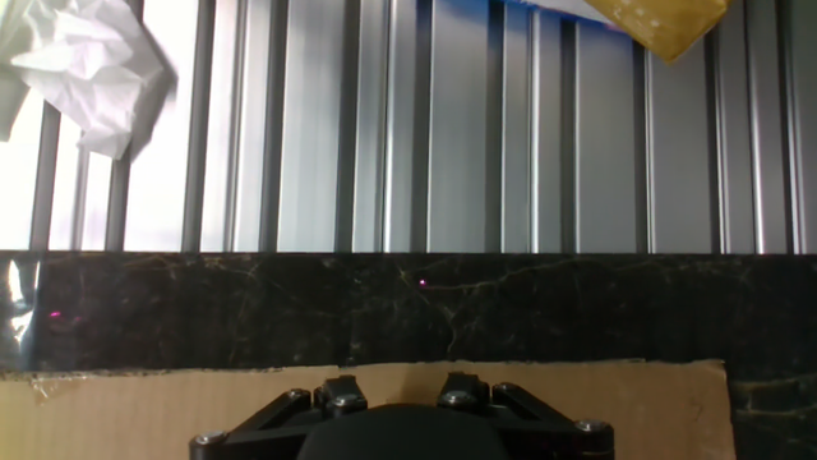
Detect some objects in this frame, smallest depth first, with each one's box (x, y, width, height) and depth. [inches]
1. clear plastic wrapper: [29, 374, 64, 31], 11.4 in
2. brown cardboard sheet: [0, 362, 735, 98], 11.5 in
3. crumpled white paper: [0, 0, 165, 158], 11.7 in

